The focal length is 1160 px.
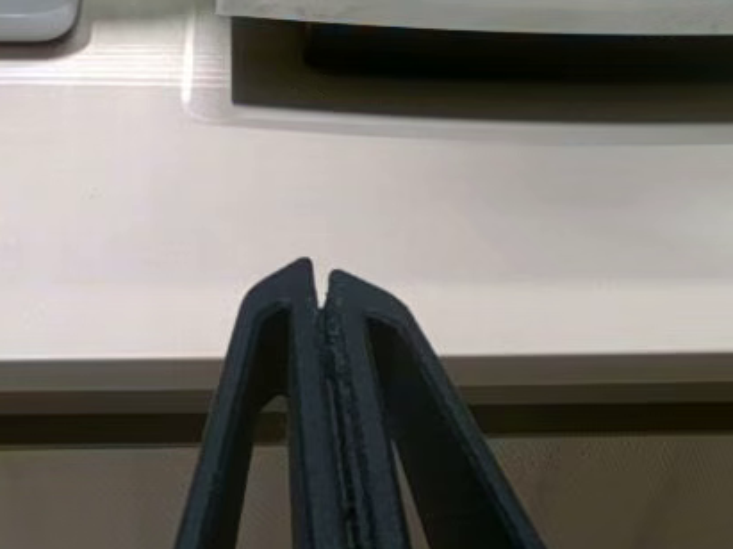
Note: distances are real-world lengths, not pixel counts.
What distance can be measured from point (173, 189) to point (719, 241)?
0.651 ft

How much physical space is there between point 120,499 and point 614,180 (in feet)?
0.728

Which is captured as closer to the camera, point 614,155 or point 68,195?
point 68,195

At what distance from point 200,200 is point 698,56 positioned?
9.10 inches

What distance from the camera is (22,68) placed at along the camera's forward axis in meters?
0.489

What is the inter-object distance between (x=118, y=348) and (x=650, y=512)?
0.204m

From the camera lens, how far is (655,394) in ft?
1.320

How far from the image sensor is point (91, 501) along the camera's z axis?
0.394m

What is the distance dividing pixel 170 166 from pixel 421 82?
0.123 metres

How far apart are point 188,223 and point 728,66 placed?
253 mm

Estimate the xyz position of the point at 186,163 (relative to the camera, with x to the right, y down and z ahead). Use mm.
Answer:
(-71, -43, 445)

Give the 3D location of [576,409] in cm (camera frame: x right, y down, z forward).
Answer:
(6.9, 4.6, 40.3)

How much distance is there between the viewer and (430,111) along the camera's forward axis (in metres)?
0.489

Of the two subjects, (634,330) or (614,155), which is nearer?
(634,330)

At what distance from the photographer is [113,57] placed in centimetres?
50.2

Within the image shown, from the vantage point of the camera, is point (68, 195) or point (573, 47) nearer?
point (68, 195)

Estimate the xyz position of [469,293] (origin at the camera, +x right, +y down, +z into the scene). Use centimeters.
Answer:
(3.3, 0.7, 40.2)

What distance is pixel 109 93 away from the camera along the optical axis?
0.479 metres

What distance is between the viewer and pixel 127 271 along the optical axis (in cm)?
39.3

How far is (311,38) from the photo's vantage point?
0.492 meters

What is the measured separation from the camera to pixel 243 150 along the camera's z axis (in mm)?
455
